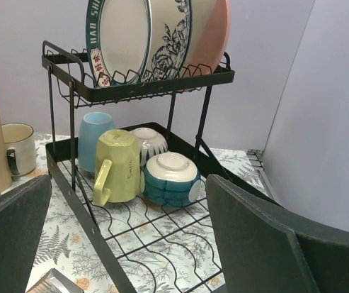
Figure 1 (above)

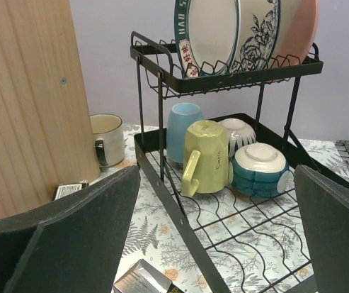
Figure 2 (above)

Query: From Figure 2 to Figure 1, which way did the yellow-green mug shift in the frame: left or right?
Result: Left.
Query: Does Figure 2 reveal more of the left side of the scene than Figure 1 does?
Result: Yes.
